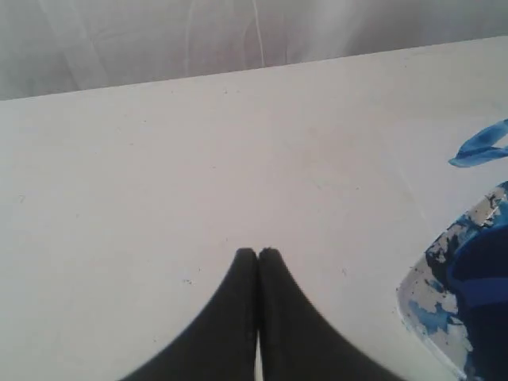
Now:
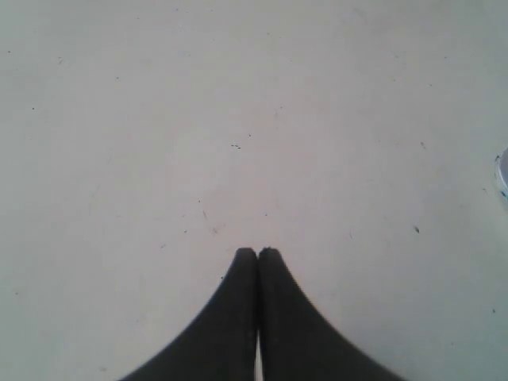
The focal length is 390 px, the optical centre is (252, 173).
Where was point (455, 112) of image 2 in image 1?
[366, 242]
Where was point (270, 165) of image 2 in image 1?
hidden
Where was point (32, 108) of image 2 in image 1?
out of view
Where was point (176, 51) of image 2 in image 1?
[131, 186]
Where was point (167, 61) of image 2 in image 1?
[123, 197]
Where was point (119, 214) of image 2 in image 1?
[78, 364]
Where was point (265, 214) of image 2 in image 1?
hidden
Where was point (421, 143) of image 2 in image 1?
[341, 273]
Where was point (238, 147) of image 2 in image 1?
[188, 284]
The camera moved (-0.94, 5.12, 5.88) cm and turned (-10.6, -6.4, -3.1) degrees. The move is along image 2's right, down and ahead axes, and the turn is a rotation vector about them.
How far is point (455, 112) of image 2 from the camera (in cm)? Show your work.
In image 1: (366, 242)
Lens distortion: small
With the camera's turn undone = (366, 242) rotated by (10.6, 6.4, 3.1) degrees = (411, 178)
Shift in y = 178 − 112 = 66 px
Pixels from centre = 178 − 173 = 5 px
Depth = (focal length × move down − pixels from centre × move ahead) / shift = (390 × 5.12 − 5 × 5.88) / 66 = (1996.8 − 29.4) / 66 = 1967.4 / 66 = 29.8 cm
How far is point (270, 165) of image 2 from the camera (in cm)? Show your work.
In image 1: hidden, so can't triangulate
Depth by eye ≈ 28.9 cm
